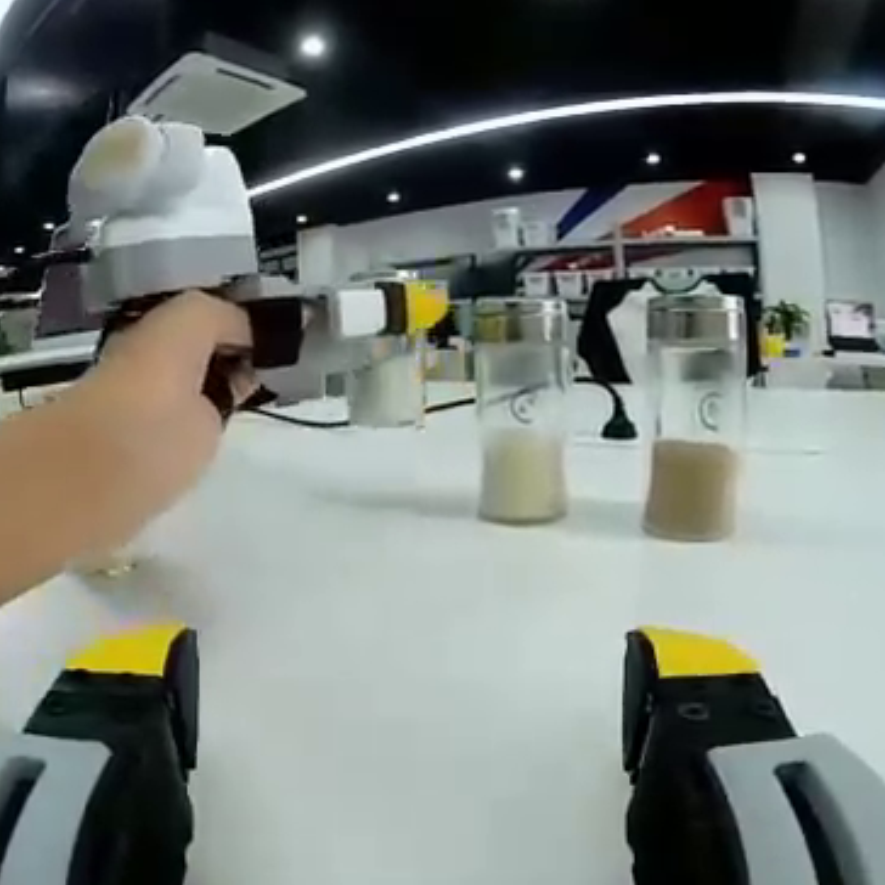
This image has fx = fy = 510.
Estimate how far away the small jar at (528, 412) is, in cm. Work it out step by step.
Physical size ≈ 4.8 cm
Endpoints: (477, 412), (565, 412)
Size in the image = 565 - 477 = 88 px
Distance from the camera = focal length · physical size / size in the image = 510 · 4.8 / 88 = 27.8 cm
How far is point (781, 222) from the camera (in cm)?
369.8
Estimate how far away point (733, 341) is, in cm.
21.0
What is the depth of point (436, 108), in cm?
380.5
